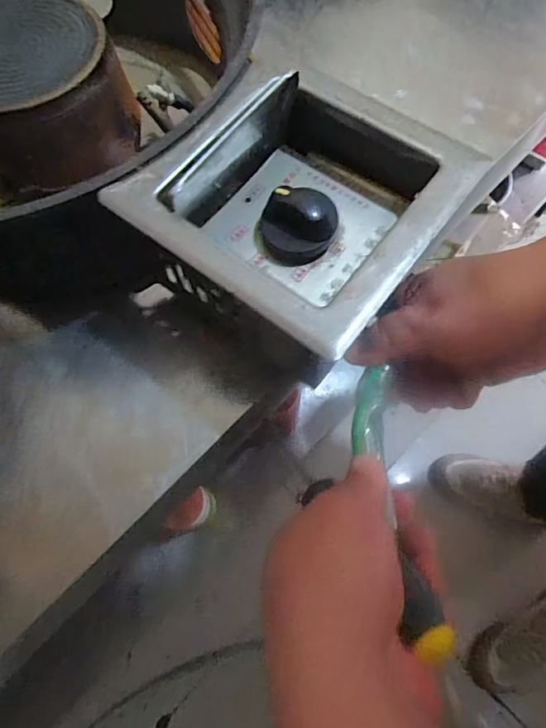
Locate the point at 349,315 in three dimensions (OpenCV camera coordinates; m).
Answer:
(0.033, -0.021, 0.201)

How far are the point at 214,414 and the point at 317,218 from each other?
5.67 inches

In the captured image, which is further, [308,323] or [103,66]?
[103,66]

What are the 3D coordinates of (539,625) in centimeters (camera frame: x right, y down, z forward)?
(50.9, 49.9, 88.4)

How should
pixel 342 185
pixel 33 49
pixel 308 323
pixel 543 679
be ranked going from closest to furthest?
pixel 308 323, pixel 342 185, pixel 33 49, pixel 543 679

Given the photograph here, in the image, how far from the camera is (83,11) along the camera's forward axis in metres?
0.329

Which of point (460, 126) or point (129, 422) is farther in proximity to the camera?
point (460, 126)

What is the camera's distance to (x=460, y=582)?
94.8 centimetres

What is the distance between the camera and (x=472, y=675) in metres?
0.860

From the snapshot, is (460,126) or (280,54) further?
(280,54)

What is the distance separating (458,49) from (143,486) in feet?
1.482

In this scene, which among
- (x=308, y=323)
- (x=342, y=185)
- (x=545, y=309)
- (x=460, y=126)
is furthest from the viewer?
(x=460, y=126)

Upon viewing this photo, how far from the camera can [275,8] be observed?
1.447 ft

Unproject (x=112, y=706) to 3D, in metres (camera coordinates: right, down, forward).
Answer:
(-0.286, 0.613, 0.829)

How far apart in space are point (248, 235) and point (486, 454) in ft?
2.940

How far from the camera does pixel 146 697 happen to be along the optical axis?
85.6 centimetres

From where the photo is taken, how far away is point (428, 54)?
414mm

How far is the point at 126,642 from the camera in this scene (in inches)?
33.87

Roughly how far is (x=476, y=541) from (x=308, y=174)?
3.141 feet

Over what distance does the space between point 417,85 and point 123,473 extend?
0.397m

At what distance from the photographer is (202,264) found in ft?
0.707

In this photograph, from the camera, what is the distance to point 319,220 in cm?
24.6

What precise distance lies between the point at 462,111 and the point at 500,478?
30.52 inches
